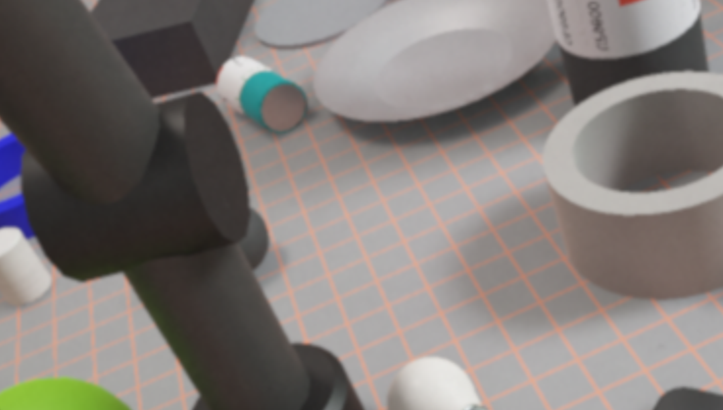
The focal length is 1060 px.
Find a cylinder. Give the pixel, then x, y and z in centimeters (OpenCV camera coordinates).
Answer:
(12, 265), at (-18.9, 3.4, 59.4)

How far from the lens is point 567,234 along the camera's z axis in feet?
1.53

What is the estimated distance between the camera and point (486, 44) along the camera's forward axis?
0.66m

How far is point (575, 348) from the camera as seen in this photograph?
44.1cm

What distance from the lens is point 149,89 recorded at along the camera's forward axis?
761 mm

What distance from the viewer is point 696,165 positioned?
503 millimetres

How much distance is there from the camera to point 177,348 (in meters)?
0.39

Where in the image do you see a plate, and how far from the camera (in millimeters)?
[435,50], 679 millimeters

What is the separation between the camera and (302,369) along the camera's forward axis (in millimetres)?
422
